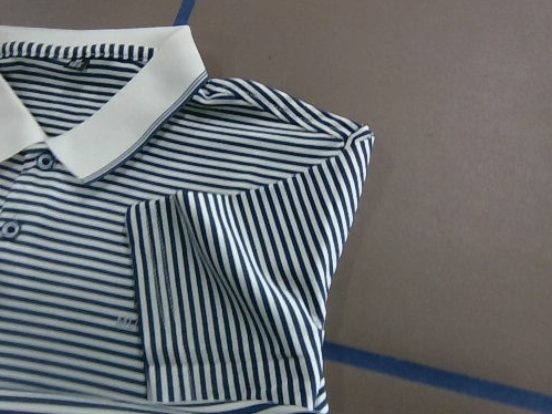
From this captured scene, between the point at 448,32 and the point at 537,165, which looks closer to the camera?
the point at 537,165

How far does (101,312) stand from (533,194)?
0.896 feet

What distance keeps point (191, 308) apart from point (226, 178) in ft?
0.277

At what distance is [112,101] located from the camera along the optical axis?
35.2 cm

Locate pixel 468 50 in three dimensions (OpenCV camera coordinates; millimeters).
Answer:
(138, -112, 359)

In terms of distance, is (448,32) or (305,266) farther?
(448,32)

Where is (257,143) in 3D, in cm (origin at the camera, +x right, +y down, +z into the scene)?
(-1.2, -4.2, 33.5)

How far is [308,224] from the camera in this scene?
1.014 feet

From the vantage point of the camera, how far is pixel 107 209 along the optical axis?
32.8 centimetres

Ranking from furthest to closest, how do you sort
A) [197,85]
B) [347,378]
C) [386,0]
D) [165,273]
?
[386,0]
[197,85]
[165,273]
[347,378]

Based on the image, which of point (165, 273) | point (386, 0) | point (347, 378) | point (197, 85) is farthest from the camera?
point (386, 0)

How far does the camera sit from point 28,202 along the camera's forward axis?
328 millimetres

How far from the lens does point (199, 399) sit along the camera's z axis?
0.276 metres

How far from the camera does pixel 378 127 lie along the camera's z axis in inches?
13.44

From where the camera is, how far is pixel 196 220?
0.983 ft

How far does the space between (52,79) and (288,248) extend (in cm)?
21.0

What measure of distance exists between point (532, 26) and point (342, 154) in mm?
180

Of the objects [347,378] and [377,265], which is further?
[377,265]

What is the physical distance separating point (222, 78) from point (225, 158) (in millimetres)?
68

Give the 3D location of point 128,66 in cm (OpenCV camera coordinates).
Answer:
(-10.4, -9.9, 36.4)

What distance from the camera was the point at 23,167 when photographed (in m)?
0.339

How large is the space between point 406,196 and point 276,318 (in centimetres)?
11.5

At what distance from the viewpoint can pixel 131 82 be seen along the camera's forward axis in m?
0.356
